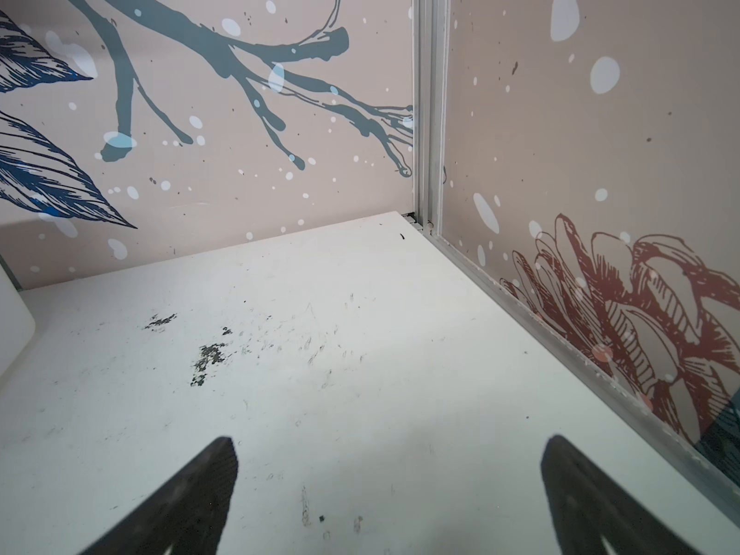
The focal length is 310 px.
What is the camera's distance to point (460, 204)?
46.2 centimetres

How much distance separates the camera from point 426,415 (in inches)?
9.01

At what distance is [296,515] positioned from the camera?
18.7 centimetres

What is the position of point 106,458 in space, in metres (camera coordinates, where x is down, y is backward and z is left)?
(0.116, -0.228, 0.180)

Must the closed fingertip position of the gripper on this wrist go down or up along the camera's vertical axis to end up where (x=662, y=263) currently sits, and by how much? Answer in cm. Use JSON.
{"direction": "up", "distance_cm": 5.9}

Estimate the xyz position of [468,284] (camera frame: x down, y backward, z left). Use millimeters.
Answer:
(8, -350, -114)

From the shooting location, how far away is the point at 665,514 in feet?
0.541

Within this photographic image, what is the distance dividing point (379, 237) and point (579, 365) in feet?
0.945

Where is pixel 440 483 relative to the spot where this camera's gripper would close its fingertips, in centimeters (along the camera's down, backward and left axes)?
(7.0, -9.7, -3.9)

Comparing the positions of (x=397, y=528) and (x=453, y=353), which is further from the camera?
(x=453, y=353)

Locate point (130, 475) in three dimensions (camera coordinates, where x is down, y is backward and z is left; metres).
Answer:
(0.121, -0.216, 0.156)

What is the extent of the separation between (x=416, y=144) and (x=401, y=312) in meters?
0.297

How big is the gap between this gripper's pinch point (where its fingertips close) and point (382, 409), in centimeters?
14.8

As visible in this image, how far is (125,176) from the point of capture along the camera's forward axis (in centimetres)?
41.3

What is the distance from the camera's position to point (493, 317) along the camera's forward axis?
30.4cm

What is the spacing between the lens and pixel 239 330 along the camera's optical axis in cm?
32.2

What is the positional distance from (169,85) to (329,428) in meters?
0.411

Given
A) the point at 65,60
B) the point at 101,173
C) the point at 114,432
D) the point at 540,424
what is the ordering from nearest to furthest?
1. the point at 540,424
2. the point at 114,432
3. the point at 65,60
4. the point at 101,173

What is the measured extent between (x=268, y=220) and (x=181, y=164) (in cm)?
12.7

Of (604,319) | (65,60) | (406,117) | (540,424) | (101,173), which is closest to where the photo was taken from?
(540,424)

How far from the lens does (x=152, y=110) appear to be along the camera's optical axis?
0.391 meters

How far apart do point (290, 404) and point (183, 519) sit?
17.8 cm

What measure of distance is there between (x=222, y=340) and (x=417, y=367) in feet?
0.621

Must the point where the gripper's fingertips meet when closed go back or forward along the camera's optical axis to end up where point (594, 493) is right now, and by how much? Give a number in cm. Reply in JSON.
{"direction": "back", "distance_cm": 2.6}

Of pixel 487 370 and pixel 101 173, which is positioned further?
pixel 101 173

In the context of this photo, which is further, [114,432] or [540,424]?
[114,432]

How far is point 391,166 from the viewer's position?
0.509m
